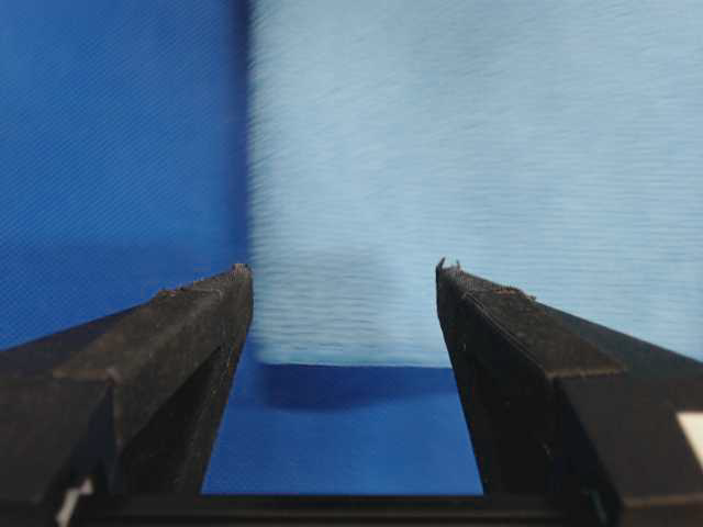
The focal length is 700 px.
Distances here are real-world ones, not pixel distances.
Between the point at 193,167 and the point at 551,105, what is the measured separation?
0.10 m

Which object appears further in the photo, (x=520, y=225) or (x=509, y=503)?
(x=520, y=225)

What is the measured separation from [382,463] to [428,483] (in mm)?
13

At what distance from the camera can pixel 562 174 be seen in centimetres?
19.2

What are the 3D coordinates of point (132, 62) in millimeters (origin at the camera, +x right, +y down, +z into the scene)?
(-58, -56, 197)

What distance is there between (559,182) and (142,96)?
0.388 ft

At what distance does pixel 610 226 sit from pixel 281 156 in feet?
0.30

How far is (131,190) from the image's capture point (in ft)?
0.63

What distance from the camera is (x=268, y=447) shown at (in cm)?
18.6

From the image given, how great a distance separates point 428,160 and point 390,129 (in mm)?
14

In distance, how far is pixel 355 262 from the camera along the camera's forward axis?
0.619 feet

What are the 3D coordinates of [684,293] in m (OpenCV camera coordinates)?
(0.093, 0.009, 0.188)

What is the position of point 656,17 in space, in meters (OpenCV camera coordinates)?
(0.089, -0.068, 0.194)

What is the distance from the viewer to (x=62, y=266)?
0.620 ft

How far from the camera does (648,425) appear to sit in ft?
0.24

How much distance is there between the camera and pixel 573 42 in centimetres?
19.4

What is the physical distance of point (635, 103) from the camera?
0.19m

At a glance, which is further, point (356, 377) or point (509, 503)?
point (356, 377)

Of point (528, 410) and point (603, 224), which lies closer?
point (528, 410)

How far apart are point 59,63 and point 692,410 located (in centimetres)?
18.5

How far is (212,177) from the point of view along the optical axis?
193 mm
